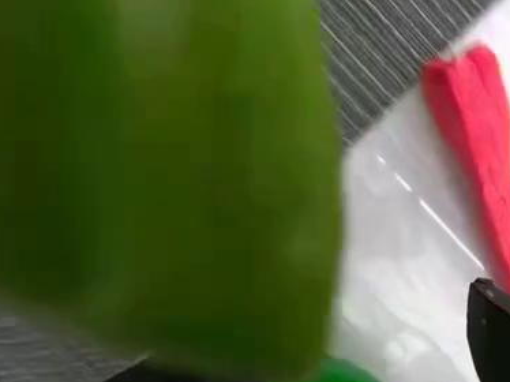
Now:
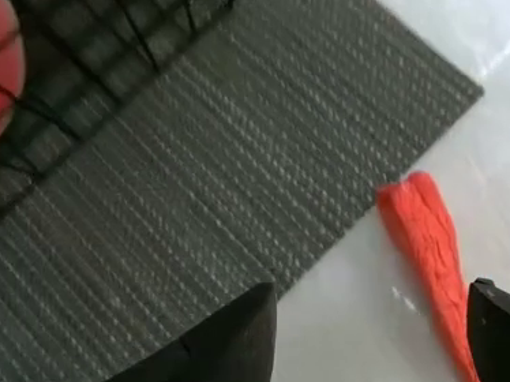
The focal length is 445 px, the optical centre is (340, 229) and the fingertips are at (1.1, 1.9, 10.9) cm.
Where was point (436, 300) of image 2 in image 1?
[484, 194]
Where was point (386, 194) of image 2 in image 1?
[439, 71]
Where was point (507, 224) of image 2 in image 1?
out of view
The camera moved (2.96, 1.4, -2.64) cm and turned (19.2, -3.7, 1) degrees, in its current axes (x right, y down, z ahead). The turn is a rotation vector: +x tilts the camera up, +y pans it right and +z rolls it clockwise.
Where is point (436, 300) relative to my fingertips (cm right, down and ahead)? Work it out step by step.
Match in image 1: (484, 194)
Lens distortion: small
Corrected for the turn = (484, 194) rotated by (-19.2, 3.7, -1) degrees = (522, 344)
Disparity in x = 522 - 436 = 86 px
Pixels from centre = 522 - 340 = 182 px
Depth = (focal length · move right - pixels from centre · move ahead) / disparity = (445 · 2.96 - 182 · (-2.64)) / 86 = (1317.2 - (-480.48)) / 86 = 1797.68 / 86 = 20.9 cm
Right of the camera = (x - centre x) · depth / focal length = (436 - 340) · 20.9 / 445 = 4.5 cm
Down from the camera = (y - centre y) · depth / focal length = (300 - 229) · 20.9 / 445 = 3.3 cm
From the fingertips = (right, down, depth) - fingertips = (4.5, 3.3, 20.9) - (1.1, 1.9, 10.9) = (3.4, 1.4, 10.0) cm
Is that point where the fingertips would close? no
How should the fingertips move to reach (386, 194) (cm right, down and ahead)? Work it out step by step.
Match in image 1: (439, 71)
Lens distortion: small
Corrected for the turn = (439, 71) rotated by (-19.2, 3.7, -1) degrees = (462, 223)
Disparity in x = 462 - 386 = 76 px
Pixels from centre = 462 - 340 = 122 px
Depth = (focal length · move right - pixels from centre · move ahead) / disparity = (445 · 2.96 - 122 · (-2.64)) / 76 = (1317.2 - (-322.08)) / 76 = 1639.28 / 76 = 21.6 cm
Right of the camera = (x - centre x) · depth / focal length = (386 - 340) · 21.6 / 445 = 2.2 cm
Down from the camera = (y - centre y) · depth / focal length = (194 - 229) · 21.6 / 445 = -1.7 cm
From the fingertips = (right, down, depth) - fingertips = (2.2, -1.7, 21.6) - (1.1, 1.9, 10.9) = (1.1, -3.6, 10.7) cm
Is that point where the fingertips would close? no
